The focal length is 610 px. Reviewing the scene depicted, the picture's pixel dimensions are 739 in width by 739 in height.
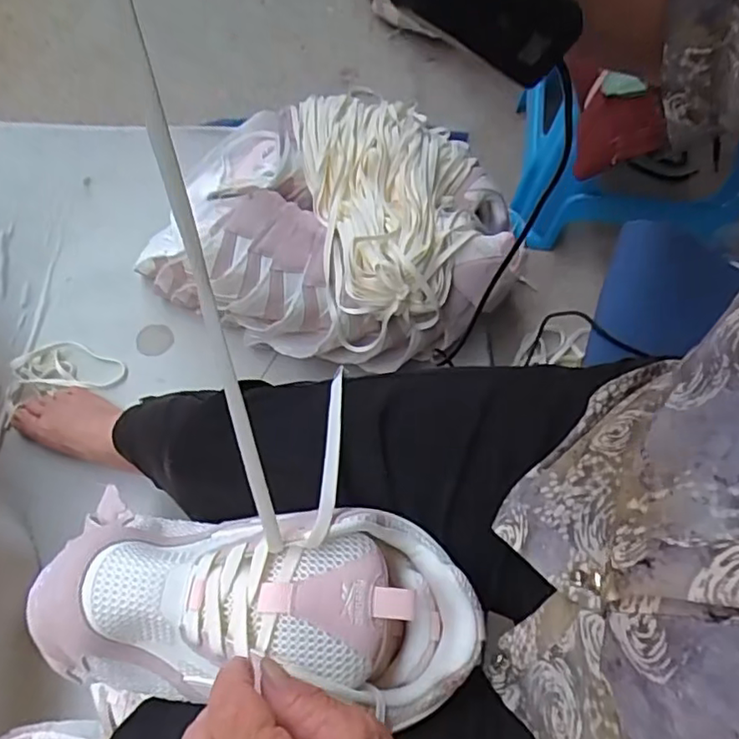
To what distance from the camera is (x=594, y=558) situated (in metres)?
0.294

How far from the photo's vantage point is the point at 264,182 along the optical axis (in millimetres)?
807

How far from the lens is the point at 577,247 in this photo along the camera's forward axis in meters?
0.875

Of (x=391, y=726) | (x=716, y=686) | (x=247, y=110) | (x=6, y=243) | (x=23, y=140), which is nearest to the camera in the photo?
(x=716, y=686)

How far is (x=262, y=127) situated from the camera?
888 mm

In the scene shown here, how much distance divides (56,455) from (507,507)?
0.630 metres

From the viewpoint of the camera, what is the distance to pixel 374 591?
32.7 cm

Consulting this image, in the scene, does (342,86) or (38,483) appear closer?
(38,483)

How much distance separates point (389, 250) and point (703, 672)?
522 millimetres

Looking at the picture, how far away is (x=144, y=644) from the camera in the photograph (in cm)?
33.8

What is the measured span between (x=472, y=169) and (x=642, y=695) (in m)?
0.657

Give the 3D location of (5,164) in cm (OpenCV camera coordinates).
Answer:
(-56.9, -32.1, 95.3)

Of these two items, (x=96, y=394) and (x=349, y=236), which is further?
(x=96, y=394)

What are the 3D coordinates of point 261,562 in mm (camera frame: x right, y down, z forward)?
(-59, 105, 332)

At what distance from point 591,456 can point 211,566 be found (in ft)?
0.709

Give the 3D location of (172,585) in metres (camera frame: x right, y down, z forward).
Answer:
(-0.108, 0.119, 0.334)

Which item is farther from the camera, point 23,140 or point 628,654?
point 23,140

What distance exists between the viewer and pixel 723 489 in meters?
0.209

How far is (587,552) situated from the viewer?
0.976 ft

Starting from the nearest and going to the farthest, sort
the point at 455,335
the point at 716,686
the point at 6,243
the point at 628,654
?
the point at 716,686
the point at 628,654
the point at 455,335
the point at 6,243

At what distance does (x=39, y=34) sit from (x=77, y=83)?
131 millimetres

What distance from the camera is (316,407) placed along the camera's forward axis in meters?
0.426

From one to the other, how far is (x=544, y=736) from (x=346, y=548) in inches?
5.41
